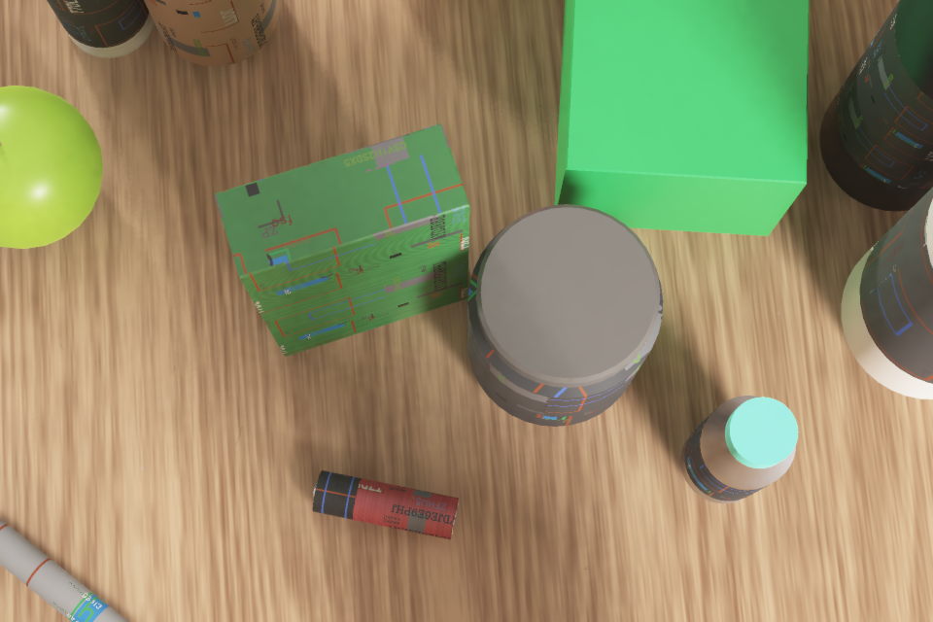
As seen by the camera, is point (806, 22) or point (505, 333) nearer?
point (505, 333)

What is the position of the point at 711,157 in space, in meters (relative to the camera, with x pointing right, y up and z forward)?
(0.114, 0.071, 0.748)

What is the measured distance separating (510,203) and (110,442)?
0.785 ft

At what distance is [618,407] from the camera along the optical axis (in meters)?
0.821

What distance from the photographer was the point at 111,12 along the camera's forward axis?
80.7 centimetres

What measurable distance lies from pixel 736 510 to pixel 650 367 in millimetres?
84

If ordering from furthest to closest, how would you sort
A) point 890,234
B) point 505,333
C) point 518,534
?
point 518,534, point 890,234, point 505,333

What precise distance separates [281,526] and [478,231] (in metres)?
0.182

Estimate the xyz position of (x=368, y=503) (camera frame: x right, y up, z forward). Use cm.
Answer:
(-4.8, -9.5, 78.9)

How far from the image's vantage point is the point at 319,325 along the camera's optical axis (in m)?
0.780

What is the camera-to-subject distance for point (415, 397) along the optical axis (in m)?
0.821

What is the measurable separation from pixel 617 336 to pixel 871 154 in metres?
0.175

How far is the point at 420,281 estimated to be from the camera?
0.761m

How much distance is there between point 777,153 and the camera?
2.457 ft

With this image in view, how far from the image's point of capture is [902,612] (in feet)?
2.624

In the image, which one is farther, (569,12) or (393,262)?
(569,12)

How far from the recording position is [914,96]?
2.324 ft

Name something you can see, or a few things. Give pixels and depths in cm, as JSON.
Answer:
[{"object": "bottle", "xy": [740, 449], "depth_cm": 70.3}, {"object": "jar", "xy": [562, 314], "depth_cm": 71.1}]
